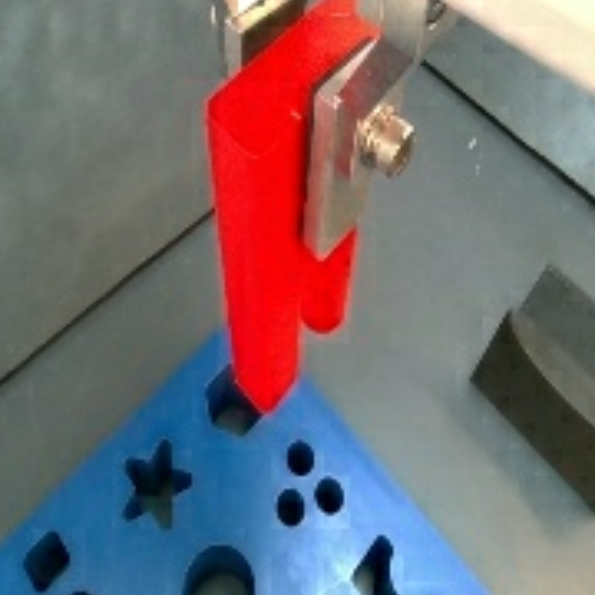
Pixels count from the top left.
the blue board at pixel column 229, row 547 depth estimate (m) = 0.316
